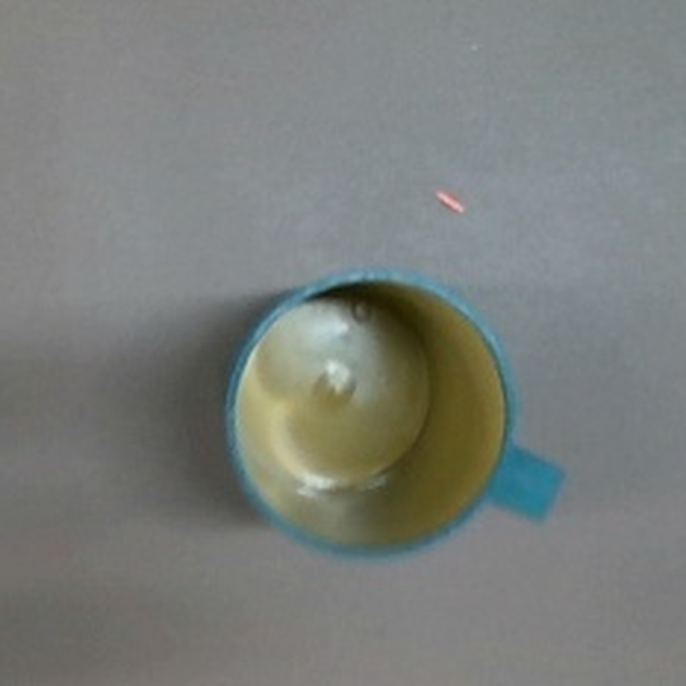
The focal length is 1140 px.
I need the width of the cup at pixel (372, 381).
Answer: I'd put it at 10.0cm.
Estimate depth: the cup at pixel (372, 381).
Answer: Somewhere near 41.2cm.
